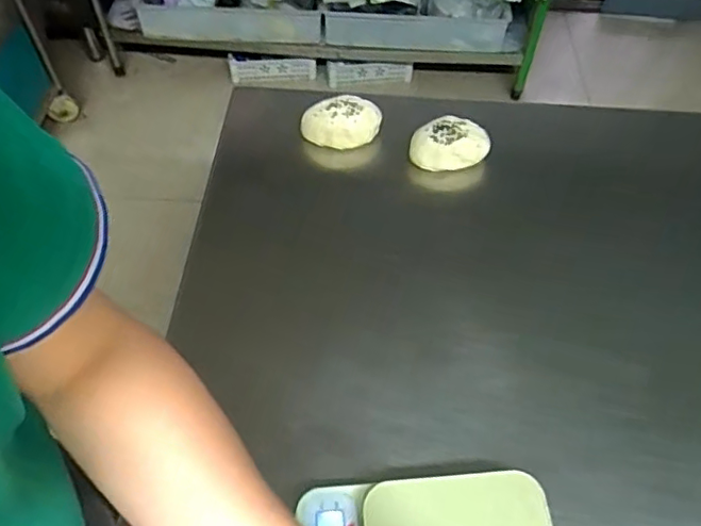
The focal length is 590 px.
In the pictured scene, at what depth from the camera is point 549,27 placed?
7.701 ft

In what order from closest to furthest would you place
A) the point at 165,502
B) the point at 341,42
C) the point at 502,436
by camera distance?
the point at 165,502
the point at 502,436
the point at 341,42

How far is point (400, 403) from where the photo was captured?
532mm

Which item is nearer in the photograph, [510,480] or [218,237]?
[510,480]

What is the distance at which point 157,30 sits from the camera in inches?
77.99

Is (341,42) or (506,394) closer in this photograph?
(506,394)

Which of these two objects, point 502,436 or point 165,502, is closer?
point 165,502

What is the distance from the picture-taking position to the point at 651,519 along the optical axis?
1.551ft

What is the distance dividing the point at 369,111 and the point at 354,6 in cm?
128.7

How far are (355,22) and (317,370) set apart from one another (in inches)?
61.47

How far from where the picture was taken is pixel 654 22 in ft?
7.50

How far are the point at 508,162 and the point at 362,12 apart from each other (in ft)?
3.94

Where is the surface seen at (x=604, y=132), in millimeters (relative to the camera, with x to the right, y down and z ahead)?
(326, -167, 754)

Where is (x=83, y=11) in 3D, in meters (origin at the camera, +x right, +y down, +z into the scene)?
(-0.851, -0.802, 1.915)

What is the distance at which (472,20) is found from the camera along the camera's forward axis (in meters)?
1.90

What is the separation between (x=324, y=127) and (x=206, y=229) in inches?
7.36

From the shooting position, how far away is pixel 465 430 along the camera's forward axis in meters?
0.51

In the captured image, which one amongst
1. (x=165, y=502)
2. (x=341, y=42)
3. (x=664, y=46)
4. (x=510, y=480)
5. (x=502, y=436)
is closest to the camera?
(x=165, y=502)

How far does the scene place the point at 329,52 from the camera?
1961mm

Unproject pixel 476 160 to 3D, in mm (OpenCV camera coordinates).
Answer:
(143, -117, 672)

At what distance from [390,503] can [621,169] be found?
0.55 m

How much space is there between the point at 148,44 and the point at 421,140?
1666 mm

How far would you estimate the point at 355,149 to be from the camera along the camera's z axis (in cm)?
70.6
